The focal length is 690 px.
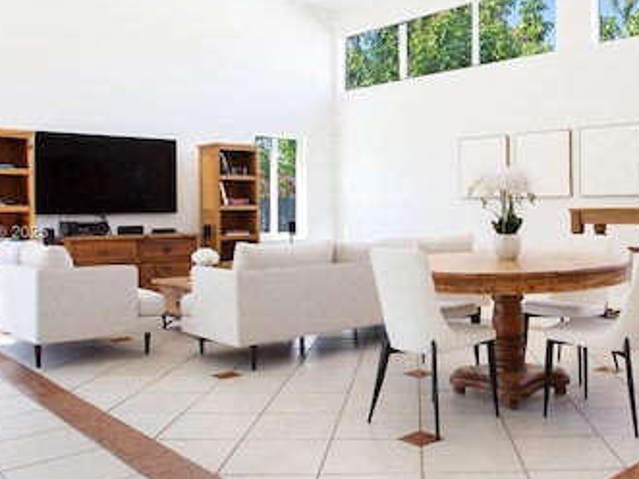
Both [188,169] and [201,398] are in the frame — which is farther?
[188,169]

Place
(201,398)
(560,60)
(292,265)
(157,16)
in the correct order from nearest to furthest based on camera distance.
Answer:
(201,398)
(292,265)
(560,60)
(157,16)

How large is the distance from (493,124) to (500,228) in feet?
14.6

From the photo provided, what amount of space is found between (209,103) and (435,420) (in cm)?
666

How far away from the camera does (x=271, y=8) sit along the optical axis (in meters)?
9.63

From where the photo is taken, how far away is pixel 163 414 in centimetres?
373

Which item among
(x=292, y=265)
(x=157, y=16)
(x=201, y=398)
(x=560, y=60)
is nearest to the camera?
(x=201, y=398)

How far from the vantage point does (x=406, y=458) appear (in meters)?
2.87

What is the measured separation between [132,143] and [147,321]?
359 cm

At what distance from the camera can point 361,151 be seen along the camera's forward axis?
971 centimetres

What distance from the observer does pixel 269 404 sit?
380 centimetres

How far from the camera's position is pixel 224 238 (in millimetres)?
8616

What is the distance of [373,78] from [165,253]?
12.6 ft

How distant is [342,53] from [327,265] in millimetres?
6002

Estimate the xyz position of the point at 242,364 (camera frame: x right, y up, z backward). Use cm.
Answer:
(-51, -85, -480)

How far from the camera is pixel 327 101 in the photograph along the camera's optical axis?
33.2ft

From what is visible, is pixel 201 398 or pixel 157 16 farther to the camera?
pixel 157 16

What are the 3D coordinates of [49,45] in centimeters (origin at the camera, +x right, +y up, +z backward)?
(-288, 211, -792)

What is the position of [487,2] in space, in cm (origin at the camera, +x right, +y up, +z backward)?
(203, 287, -807)

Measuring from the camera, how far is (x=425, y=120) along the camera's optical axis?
8762 millimetres

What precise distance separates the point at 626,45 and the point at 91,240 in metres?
5.85

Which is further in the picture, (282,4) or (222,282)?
(282,4)

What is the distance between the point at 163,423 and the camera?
3.56 metres
